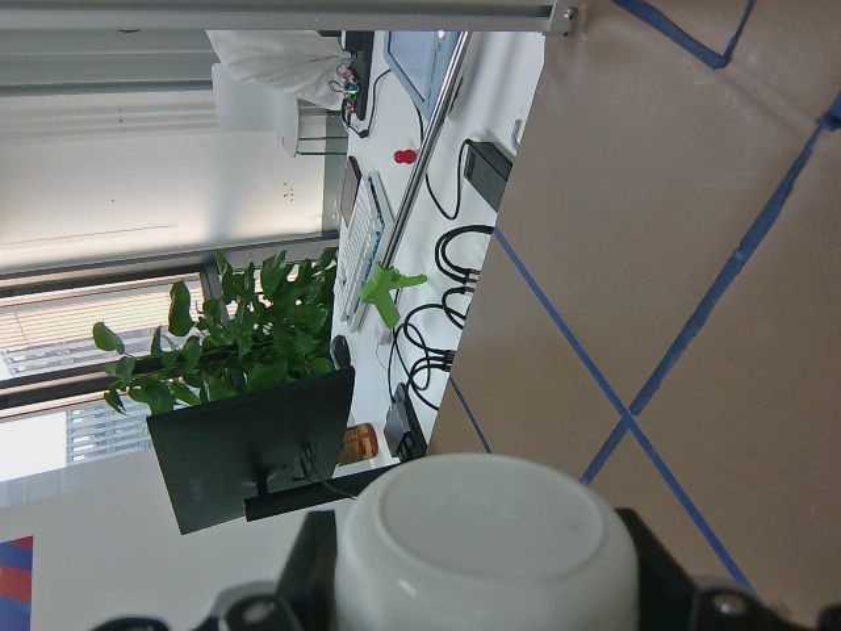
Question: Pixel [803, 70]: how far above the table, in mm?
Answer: 0 millimetres.

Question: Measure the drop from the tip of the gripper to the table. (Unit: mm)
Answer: 248 millimetres.

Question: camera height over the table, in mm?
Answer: 307 millimetres.

